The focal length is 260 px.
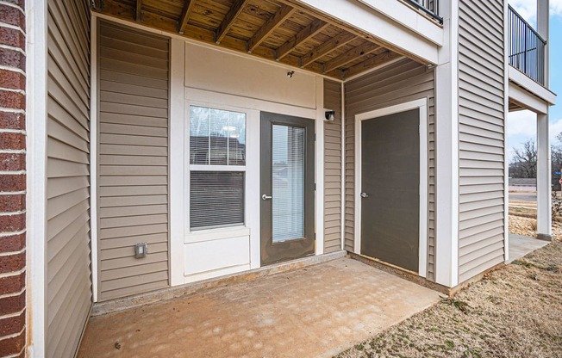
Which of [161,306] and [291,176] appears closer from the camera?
[161,306]

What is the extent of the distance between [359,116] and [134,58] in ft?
9.31

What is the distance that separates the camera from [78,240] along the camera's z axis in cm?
188

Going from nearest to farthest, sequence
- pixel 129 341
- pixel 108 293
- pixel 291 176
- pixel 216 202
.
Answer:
1. pixel 129 341
2. pixel 108 293
3. pixel 216 202
4. pixel 291 176

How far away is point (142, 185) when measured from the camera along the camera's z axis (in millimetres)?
2527

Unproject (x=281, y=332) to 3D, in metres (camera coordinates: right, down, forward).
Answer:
(0.00, 1.24, 2.10)

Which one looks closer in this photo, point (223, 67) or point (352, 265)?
point (223, 67)

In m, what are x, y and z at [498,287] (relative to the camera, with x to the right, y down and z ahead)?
(2.49, 1.24, 2.99)

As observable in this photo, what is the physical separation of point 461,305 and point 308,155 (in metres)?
2.36

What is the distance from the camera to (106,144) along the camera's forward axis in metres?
2.39

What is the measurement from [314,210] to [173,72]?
2.41m

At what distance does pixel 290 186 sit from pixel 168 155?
159 cm

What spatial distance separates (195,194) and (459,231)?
2929 mm

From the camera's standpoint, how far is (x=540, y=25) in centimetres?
507

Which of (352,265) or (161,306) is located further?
(352,265)

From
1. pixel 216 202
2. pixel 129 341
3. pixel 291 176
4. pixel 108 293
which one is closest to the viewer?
pixel 129 341

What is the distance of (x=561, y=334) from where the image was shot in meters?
2.09

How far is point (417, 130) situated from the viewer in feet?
10.1

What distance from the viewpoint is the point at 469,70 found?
304 cm

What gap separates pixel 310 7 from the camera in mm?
1991

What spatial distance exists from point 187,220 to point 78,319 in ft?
3.79

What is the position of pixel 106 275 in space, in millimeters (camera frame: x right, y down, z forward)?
(-1591, 884, 2383)

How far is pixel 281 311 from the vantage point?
2432 mm
